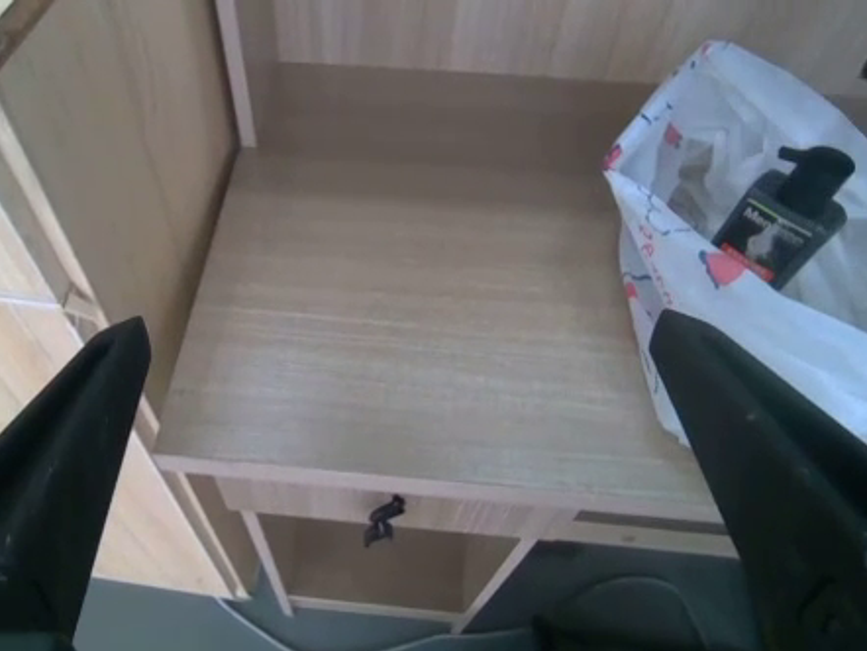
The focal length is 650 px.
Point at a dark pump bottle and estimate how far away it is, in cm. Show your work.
Location: (789, 214)
Edges: (757, 181), (828, 237)
Apparent size = √((828 - 757)² + (237 - 181)²) = 90 px
True size ≈ 6.0 cm
Distance = focal length × true size / apparent size = 650 × 6.0 / 90 = 43.3 cm
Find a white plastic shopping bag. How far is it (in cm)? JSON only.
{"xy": [701, 128], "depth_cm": 56.8}
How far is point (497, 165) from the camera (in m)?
0.624
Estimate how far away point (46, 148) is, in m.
0.335
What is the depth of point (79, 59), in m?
0.356
